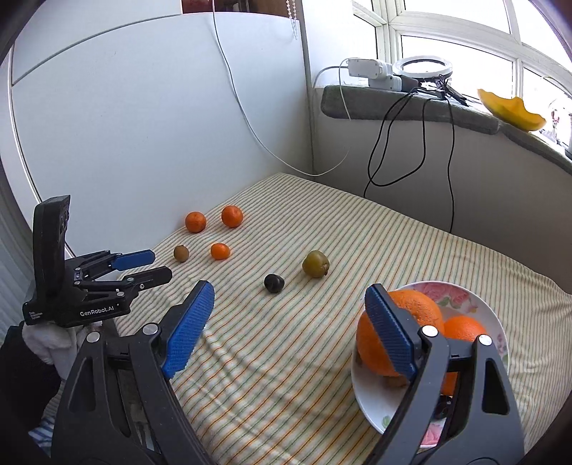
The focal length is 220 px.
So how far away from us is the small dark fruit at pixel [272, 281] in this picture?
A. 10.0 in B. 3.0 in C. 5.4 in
A.
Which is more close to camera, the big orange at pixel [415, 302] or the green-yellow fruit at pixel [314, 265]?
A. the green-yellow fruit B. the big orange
B.
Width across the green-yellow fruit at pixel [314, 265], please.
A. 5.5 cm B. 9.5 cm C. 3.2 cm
C.
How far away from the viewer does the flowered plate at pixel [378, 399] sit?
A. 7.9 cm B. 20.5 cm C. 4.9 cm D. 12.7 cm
D.
